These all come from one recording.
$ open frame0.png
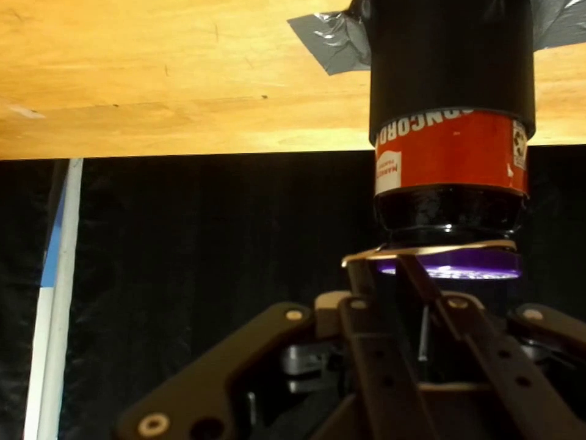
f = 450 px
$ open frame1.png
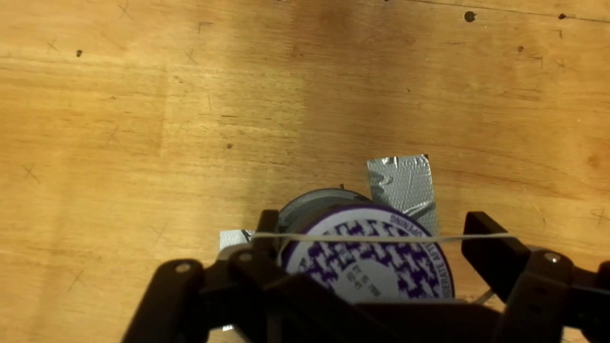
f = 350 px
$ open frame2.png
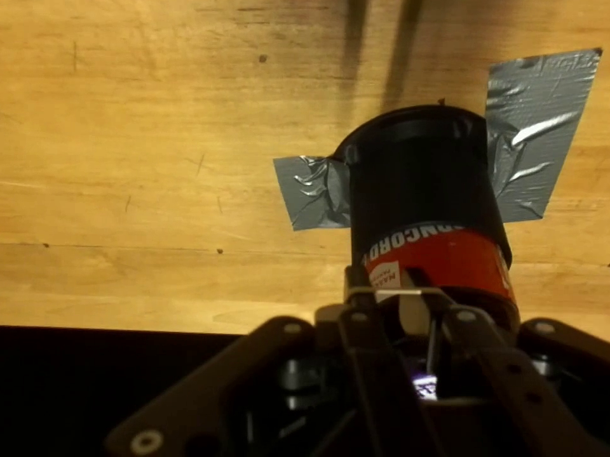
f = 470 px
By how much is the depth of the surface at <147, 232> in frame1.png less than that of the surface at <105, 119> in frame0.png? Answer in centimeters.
16.7 centimeters

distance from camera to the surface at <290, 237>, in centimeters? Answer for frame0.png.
Roughly 74.6 centimeters

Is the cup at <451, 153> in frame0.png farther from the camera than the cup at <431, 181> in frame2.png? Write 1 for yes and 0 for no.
0

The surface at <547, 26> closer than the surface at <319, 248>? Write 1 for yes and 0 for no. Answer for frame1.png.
0

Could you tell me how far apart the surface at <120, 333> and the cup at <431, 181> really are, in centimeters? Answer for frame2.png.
Roughly 63.4 centimeters

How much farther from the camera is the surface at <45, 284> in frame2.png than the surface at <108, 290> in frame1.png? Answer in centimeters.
15.3 centimeters

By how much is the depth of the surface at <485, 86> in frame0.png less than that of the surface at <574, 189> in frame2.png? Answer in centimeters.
9.5 centimeters

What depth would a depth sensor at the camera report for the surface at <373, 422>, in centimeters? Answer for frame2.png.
Roughly 7.8 centimeters

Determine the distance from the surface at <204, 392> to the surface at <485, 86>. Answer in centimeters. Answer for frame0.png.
Roughly 17.3 centimeters

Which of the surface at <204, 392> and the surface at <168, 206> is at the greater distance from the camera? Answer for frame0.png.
The surface at <168, 206>

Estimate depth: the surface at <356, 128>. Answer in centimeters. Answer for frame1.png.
Roughly 27.4 centimeters

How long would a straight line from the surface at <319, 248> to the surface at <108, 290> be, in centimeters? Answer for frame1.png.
Roughly 20.4 centimeters

